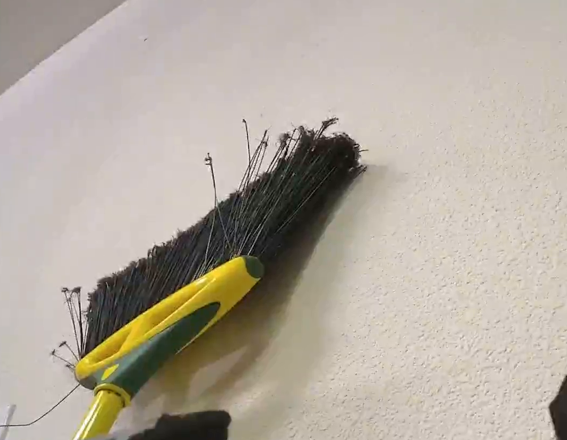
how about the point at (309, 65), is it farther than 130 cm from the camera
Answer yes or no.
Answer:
no
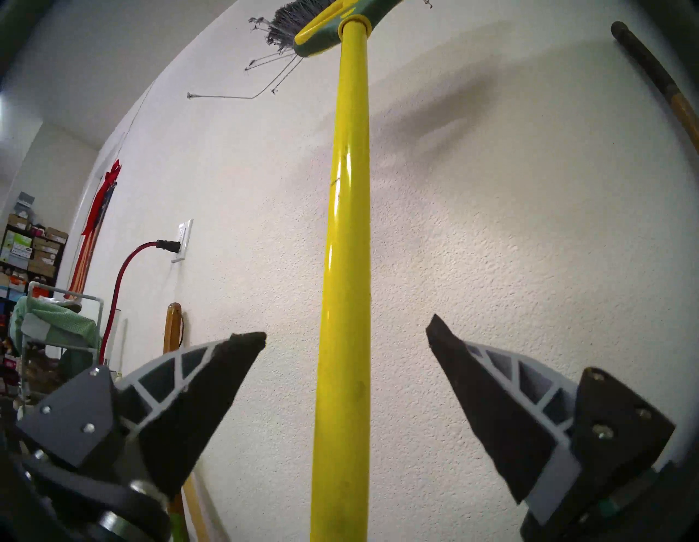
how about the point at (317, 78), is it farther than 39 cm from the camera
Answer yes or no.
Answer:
yes
